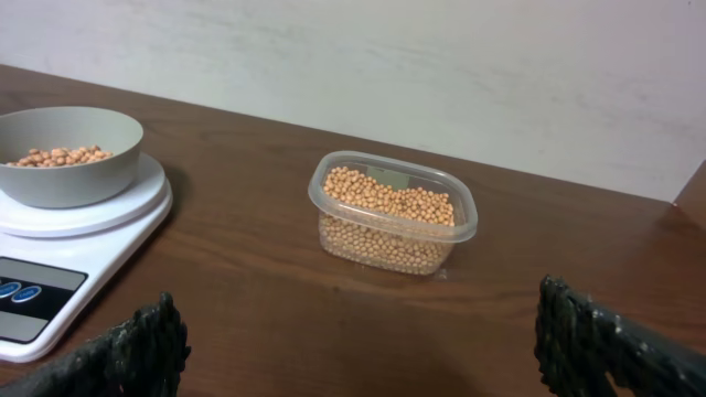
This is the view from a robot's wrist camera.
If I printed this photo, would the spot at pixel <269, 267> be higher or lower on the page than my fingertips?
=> Higher.
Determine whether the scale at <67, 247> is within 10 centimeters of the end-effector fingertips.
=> No.
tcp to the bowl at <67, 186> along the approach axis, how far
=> 0.179 meters.
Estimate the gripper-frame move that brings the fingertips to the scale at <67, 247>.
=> Left by 0.223 meters, down by 0.081 meters, forward by 0.164 meters.
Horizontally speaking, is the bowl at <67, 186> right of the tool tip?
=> No.
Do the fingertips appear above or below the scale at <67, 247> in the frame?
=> Below.
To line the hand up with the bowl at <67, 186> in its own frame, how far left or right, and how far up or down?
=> Left by 0.219 meters, down by 0.036 meters.
